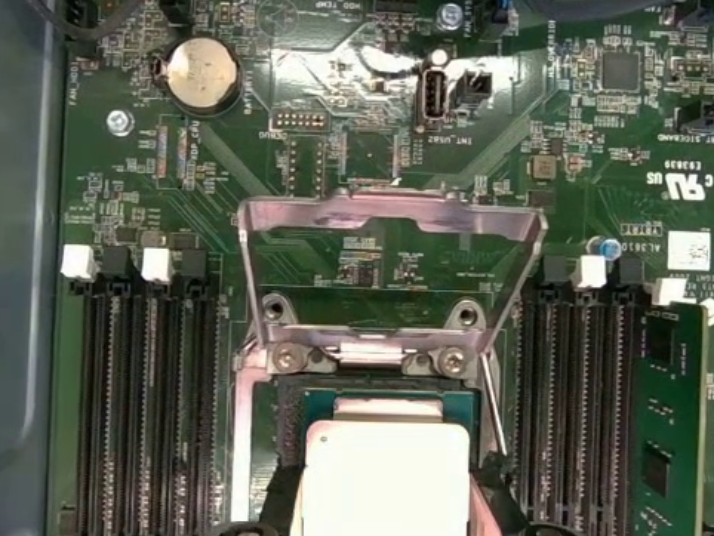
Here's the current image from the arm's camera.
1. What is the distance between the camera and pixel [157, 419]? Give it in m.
0.168 metres.
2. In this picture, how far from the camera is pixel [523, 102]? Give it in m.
0.173 metres.
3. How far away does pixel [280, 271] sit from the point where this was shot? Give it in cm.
17.1 centimetres.
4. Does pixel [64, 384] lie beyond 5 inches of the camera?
Yes.
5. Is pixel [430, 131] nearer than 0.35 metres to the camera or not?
Yes.
